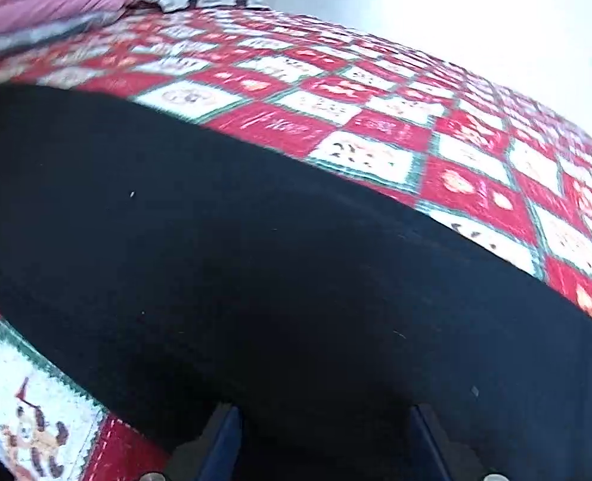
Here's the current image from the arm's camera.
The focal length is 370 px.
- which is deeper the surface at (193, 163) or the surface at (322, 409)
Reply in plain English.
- The surface at (193, 163), it's more distant.
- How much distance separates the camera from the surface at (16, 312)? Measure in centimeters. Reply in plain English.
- About 13.2 centimetres from the camera.
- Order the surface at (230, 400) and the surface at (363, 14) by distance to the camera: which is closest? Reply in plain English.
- The surface at (230, 400) is closer to the camera.
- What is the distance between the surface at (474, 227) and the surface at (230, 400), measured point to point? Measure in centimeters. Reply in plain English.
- I get 18.2 centimetres.
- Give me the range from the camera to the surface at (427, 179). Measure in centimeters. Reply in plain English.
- Estimated at 26.3 centimetres.
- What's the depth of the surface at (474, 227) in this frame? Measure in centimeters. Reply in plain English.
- It's 21.5 centimetres away.
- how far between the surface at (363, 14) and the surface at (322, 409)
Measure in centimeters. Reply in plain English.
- Estimated: 244.2 centimetres.
